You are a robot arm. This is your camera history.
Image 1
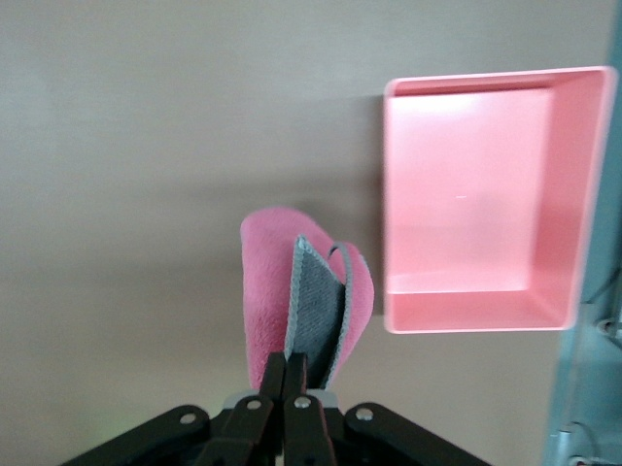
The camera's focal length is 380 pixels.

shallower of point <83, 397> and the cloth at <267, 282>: The cloth at <267, 282>.
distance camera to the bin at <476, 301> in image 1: 56.0 centimeters.
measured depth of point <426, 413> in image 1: 65.7 centimeters.
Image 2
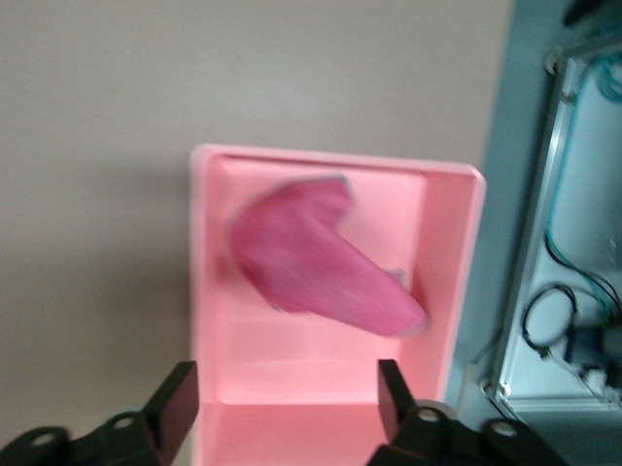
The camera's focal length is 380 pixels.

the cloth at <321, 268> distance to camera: 37.6 centimeters.
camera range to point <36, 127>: 36.4 centimeters.
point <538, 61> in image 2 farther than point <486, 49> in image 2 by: 72.4 centimeters.
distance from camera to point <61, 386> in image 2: 43.0 centimeters.
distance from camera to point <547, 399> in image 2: 138.9 centimeters.
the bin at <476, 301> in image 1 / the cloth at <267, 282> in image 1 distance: 45.5 centimeters.
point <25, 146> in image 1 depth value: 55.7 centimeters.
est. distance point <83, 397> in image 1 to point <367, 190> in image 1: 63.4 centimeters.
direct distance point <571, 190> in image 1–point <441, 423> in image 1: 44.7 centimeters.
